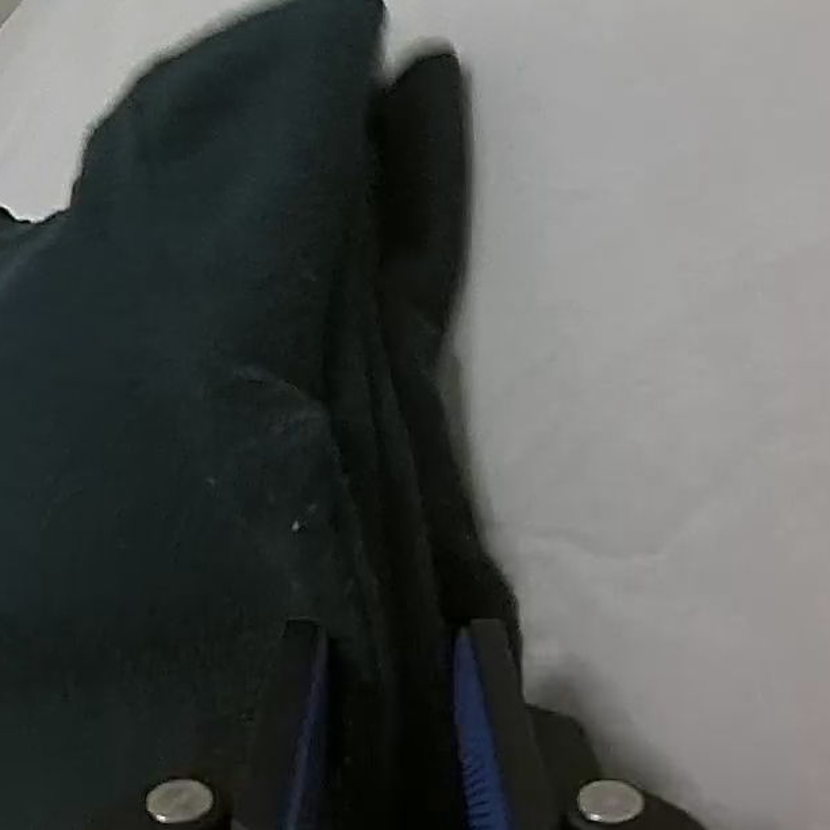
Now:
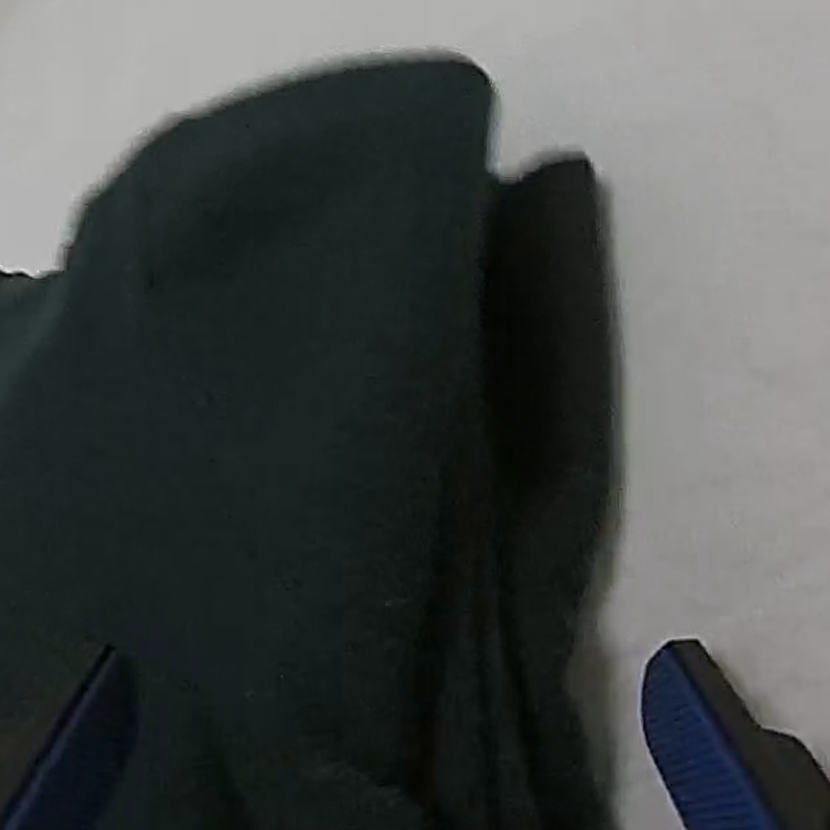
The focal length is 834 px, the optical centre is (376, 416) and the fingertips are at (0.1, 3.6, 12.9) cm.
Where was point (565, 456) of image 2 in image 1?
[428, 228]
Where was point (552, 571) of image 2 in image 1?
[432, 301]
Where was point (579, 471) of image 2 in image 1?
[438, 241]
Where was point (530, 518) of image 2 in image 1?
[413, 267]
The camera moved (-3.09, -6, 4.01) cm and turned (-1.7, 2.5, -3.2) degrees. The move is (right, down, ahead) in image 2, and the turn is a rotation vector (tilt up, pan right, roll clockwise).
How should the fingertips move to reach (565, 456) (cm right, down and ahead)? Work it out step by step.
Same point in image 1: (428, 228)
Lens distortion: small
Without the rotation = (428, 228) rotated by (1.7, -2.5, 3.2) degrees = (403, 204)
Disparity in y = 204 - 456 = -252 px
Pixels from centre = 204 - 416 = -212 px
Depth = (focal length × move down - pixels from centre × move ahead) / disparity = (834 × (-6) - (-212) × 4.01) / (-252) = (-5004 - (-850.12)) / (-252) = -4153.88 / (-252) = 16.5 cm
Right of the camera = (x - centre x) × depth / focal length = (565 - 376) × 16.5 / 834 = 3.7 cm
Down from the camera = (y - centre y) × depth / focal length = (456 - 416) × 16.5 / 834 = 0.8 cm
Offset = (right, down, depth) - fingertips = (3.7, 0.8, 16.5) - (0.1, 3.6, 12.9) = (3.6, -2.8, 3.6) cm
Between the fingers? no
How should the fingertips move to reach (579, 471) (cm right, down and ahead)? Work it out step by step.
Same point in image 1: (438, 241)
Lens distortion: small
Without the rotation = (438, 241) rotated by (1.7, -2.5, 3.2) degrees = (412, 218)
Disparity in y = 218 - 471 = -253 px
Pixels from centre = 218 - 416 = -198 px
Depth = (focal length × move down - pixels from centre × move ahead) / disparity = (834 × (-6) - (-198) × 4.01) / (-253) = (-5004 - (-793.98)) / (-253) = -4210.02 / (-253) = 16.6 cm
Right of the camera = (x - centre x) × depth / focal length = (579 - 376) × 16.6 / 834 = 4.0 cm
Down from the camera = (y - centre y) × depth / focal length = (471 - 416) × 16.6 / 834 = 1.1 cm
Offset = (right, down, depth) - fingertips = (4.0, 1.1, 16.6) - (0.1, 3.6, 12.9) = (3.9, -2.5, 3.7) cm
Between the fingers? no
